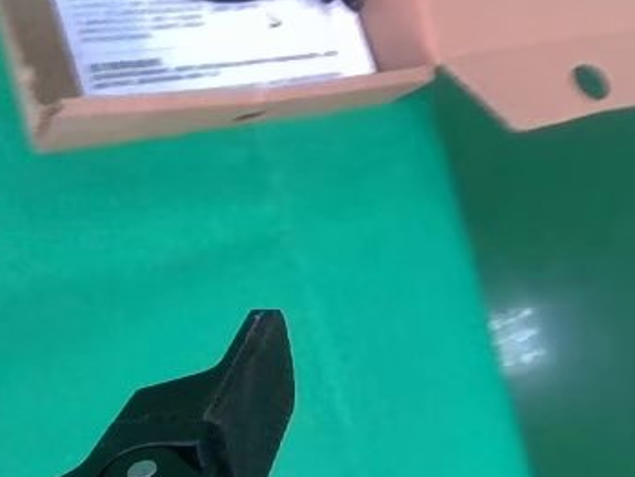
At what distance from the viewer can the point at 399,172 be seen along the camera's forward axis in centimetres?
44.0

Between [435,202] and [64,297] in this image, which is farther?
[435,202]

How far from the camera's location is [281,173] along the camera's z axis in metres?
0.41

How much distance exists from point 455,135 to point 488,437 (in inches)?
6.91

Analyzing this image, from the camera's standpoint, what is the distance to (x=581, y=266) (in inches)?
19.14

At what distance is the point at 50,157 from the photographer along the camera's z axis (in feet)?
1.21

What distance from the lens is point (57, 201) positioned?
0.37 meters

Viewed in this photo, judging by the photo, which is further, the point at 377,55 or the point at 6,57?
the point at 377,55

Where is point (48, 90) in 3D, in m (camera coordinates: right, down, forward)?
(-0.110, -0.062, 0.370)

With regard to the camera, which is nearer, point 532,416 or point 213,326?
point 213,326

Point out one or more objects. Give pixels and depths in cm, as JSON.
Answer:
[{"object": "box", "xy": [222, 115], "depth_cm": 37.3}]

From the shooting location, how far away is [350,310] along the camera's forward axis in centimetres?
41.4

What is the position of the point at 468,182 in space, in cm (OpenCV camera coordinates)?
(8.8, -3.3, 45.9)

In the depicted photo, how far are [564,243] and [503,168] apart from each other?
0.06m

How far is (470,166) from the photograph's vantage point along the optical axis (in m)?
0.46

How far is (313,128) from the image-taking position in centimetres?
42.3

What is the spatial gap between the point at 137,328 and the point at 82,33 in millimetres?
131

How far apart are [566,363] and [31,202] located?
302 mm
